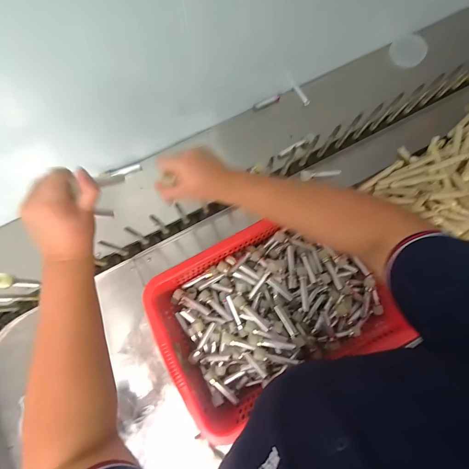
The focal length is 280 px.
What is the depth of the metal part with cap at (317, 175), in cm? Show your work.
Opposite edges: (299, 174), (340, 173)
Actual size ≈ 9.8 cm
Apparent size = √((340 − 299)² + (174 − 173)²) = 41 px
Depth = focal length × actual size ÷ apparent size = 280 × 9.8 ÷ 41 = 66.9 cm
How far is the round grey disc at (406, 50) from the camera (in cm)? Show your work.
Opposite edges: (388, 50), (428, 50)
Actual size ≈ 10.5 cm
Apparent size = 428 − 388 = 40 px
Depth = focal length × actual size ÷ apparent size = 280 × 10.5 ÷ 40 = 73.5 cm
